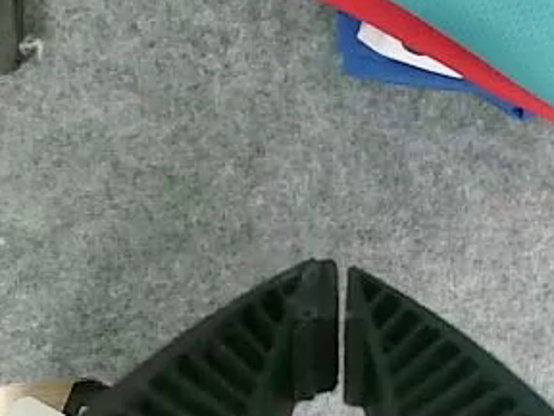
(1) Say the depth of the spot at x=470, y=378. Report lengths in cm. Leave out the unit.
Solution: 10.6
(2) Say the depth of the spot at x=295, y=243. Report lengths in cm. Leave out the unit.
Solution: 25.5
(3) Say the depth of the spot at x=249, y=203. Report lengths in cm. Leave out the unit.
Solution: 25.1
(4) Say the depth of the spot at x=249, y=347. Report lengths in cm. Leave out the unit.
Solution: 11.8
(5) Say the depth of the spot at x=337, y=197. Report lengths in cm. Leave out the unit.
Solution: 25.1
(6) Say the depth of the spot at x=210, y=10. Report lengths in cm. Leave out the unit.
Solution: 23.5
